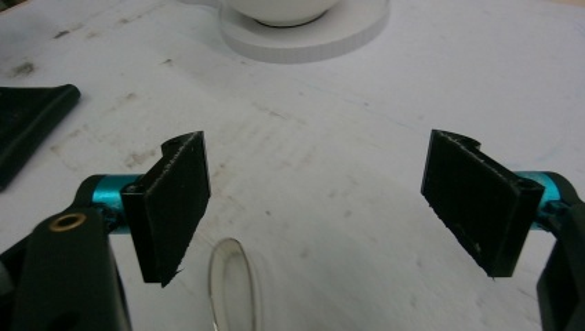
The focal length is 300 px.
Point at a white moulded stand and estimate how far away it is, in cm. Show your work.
Location: (323, 39)
Opposite edges: (221, 31), (380, 31)
Size in pixels = 380 - 221 = 159 px
Actual size ≈ 14.3 cm
Depth = focal length · actual size / size in pixels = 300 · 14.3 / 159 = 27.0 cm
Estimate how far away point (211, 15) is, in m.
0.322
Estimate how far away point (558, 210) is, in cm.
7.5
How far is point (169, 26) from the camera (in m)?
0.320
